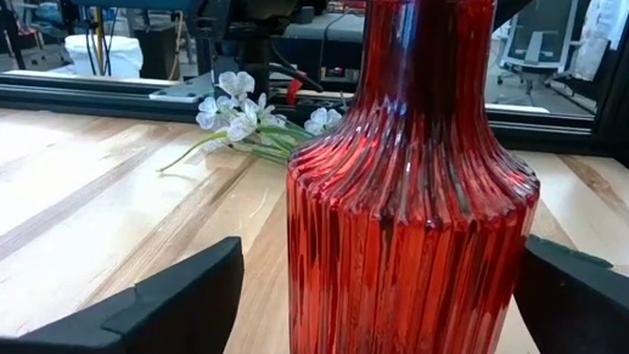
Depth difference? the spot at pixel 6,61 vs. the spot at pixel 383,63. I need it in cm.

389.0 cm

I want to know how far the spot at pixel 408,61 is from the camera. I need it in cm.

7.4 cm

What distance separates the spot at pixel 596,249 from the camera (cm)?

20.7 cm

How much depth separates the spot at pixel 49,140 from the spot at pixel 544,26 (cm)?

265.6 cm

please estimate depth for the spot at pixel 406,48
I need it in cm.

7.3 cm

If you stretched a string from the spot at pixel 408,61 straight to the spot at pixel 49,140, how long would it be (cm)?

36.5 cm

